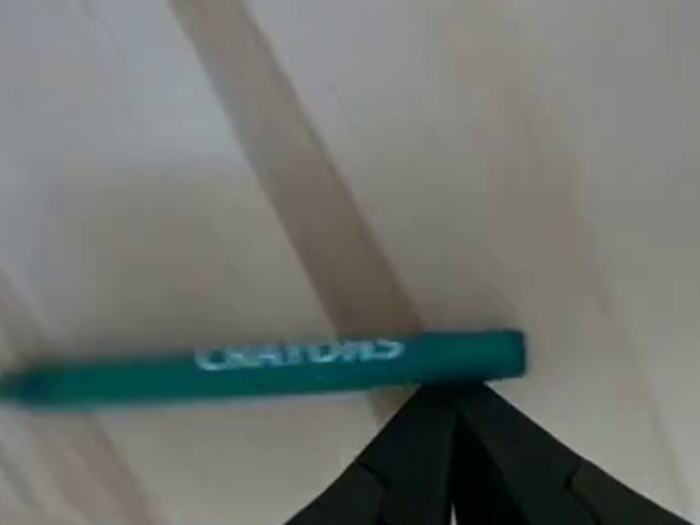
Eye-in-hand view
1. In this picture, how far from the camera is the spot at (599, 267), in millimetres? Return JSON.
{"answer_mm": 96}
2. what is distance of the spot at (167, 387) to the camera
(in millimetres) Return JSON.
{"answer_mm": 101}
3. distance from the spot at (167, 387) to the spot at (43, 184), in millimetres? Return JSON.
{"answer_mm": 35}
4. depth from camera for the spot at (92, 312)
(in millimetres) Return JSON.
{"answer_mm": 105}
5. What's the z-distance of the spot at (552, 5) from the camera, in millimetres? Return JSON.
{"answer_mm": 88}
